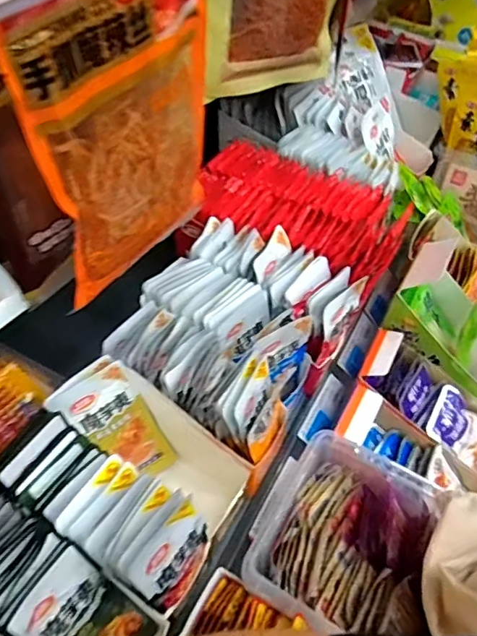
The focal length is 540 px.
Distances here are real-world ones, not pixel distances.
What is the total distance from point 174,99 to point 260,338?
23.1cm

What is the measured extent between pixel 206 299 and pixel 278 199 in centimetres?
17.6

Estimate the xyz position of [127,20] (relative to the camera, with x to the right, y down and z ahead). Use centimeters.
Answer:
(-5.7, -15.2, 27.4)

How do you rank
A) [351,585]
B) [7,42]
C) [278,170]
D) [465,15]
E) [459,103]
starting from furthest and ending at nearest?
1. [465,15]
2. [459,103]
3. [278,170]
4. [351,585]
5. [7,42]

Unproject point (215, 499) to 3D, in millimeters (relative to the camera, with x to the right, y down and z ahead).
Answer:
(-25, 192, 567)

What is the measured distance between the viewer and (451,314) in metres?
0.644

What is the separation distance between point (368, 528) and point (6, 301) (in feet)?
1.237

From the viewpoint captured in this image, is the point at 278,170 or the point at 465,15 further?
the point at 465,15

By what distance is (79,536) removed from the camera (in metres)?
0.394

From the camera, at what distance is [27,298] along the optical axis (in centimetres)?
38.0

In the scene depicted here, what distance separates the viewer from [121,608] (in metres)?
0.437

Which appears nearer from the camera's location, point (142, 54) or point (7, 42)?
point (7, 42)

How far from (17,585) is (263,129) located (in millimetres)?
615

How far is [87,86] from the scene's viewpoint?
27.4 cm

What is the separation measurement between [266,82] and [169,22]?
1.064 ft

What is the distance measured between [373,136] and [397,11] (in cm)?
49.3

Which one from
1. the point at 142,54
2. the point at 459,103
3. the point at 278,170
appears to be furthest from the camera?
the point at 459,103

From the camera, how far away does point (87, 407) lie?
481 mm

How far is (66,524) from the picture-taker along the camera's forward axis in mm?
397

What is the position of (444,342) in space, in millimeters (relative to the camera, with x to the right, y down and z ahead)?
(248, 29, 648)

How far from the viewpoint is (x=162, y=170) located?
13.74 inches

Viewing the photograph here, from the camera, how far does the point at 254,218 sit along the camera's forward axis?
602mm

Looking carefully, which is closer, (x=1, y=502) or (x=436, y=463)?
(x=1, y=502)
